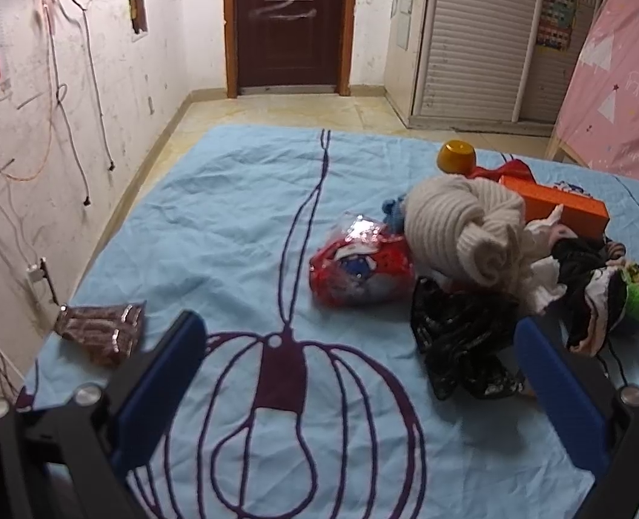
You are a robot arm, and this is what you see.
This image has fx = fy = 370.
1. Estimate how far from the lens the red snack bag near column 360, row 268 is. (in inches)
Approximately 8.4 inches.
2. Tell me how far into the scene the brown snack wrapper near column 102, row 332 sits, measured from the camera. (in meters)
The brown snack wrapper near column 102, row 332 sits about 0.188 meters away.
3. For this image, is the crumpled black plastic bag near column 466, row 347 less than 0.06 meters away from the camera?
No.
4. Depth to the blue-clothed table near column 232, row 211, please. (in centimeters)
Somewhere near 28.9 centimeters.
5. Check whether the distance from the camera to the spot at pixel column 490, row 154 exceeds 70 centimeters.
No.
